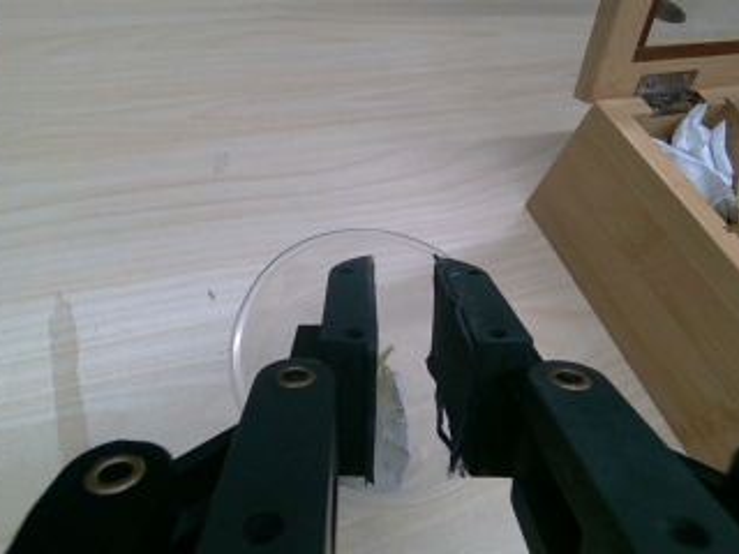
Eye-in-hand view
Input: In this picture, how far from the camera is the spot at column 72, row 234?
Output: approximately 0.228 m
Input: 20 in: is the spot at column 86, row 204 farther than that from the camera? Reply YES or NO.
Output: NO
